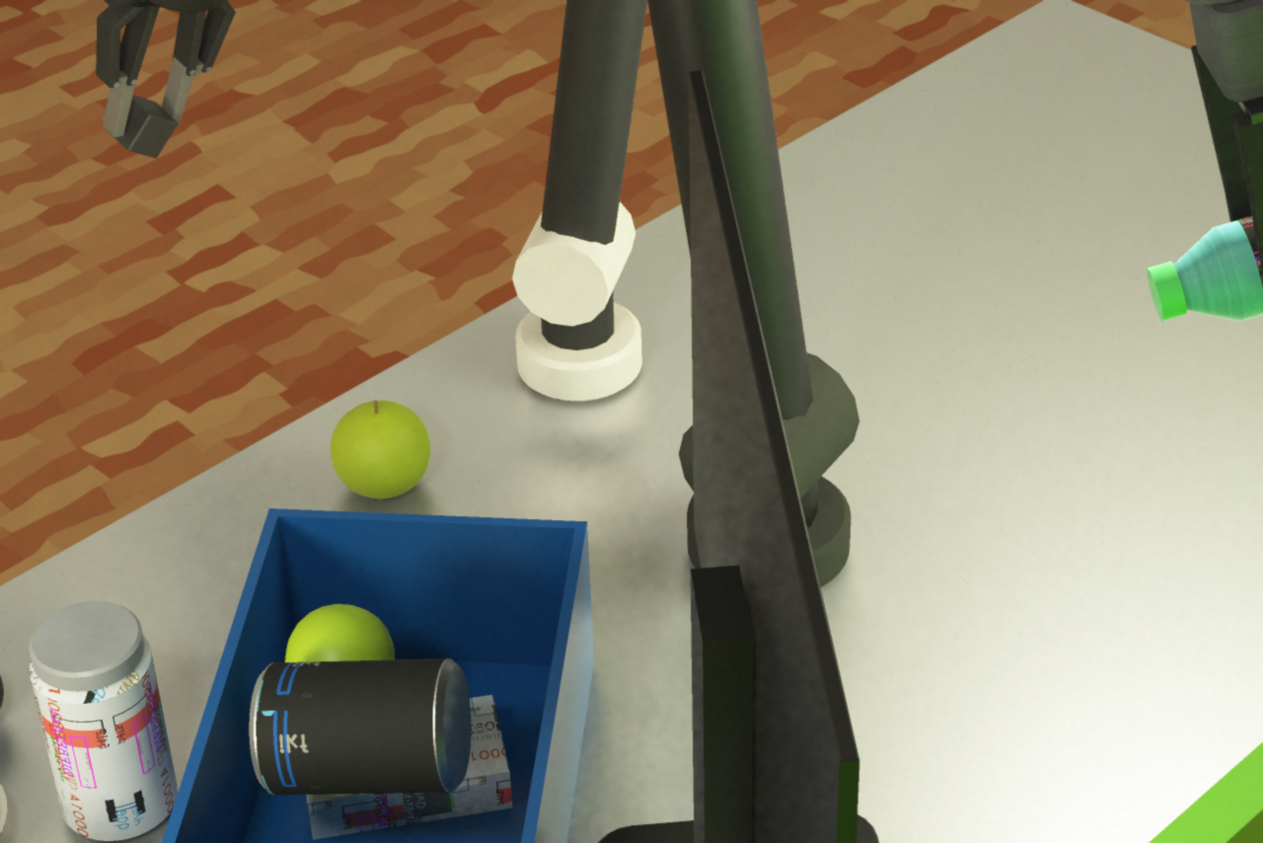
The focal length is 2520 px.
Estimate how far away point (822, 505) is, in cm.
169.6
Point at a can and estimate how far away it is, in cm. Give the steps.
Position in the image: (360, 727)
Endpoints: (249, 730), (470, 724)
Size in the image = sqrt((470 - 249)**2 + (730 - 724)**2) = 221 px
Physical size ~ 12.4 cm
Distance from the camera = focal length * physical size / size in the image = 2520 * 12.4 / 221 = 141.4 cm
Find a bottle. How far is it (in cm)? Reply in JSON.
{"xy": [1213, 276], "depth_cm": 134.7}
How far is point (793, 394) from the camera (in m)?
1.609
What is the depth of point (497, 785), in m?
1.513
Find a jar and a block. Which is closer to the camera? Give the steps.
Jar: at (103, 721), depth ~ 145.1 cm
Block: at (146, 127), depth ~ 183.4 cm
Depths: 145.1 < 183.4
Closer to the camera: jar
